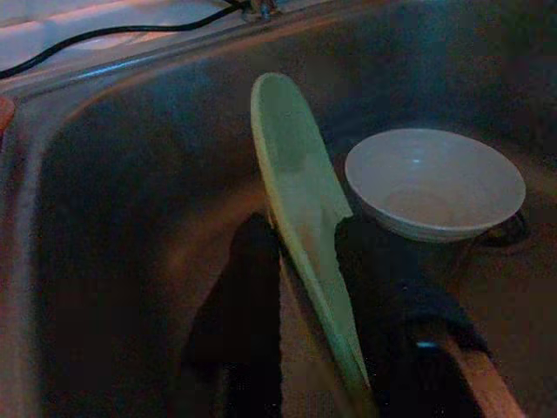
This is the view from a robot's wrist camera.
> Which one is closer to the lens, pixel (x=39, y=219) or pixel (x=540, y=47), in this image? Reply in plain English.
Pixel (x=39, y=219) is the nearer one.
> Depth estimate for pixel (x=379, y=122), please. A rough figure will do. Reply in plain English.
The camera is 434 millimetres from pixel (x=379, y=122).
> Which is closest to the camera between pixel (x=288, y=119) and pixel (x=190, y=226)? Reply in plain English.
The nearer one is pixel (x=288, y=119).
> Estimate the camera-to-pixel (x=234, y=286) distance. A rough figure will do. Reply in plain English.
72 millimetres or so.
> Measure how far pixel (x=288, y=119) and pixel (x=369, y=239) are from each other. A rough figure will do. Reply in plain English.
I'd say 99 millimetres.
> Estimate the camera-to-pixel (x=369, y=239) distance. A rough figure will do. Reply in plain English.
I'd say 84 millimetres.
